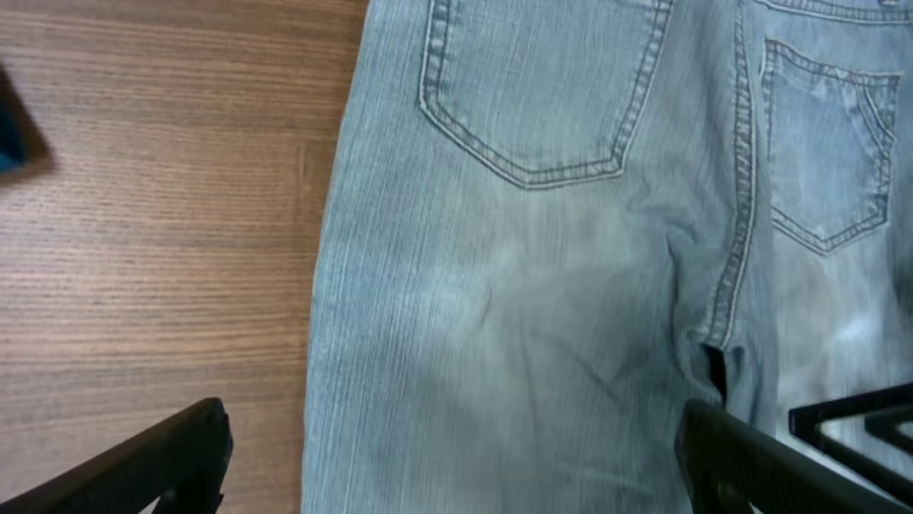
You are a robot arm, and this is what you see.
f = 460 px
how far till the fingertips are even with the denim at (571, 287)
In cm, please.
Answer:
about 14.8 centimetres
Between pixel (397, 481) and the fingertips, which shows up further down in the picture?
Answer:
pixel (397, 481)
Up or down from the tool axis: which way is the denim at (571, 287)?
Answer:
down
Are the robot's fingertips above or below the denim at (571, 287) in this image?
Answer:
below
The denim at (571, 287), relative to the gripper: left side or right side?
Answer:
right
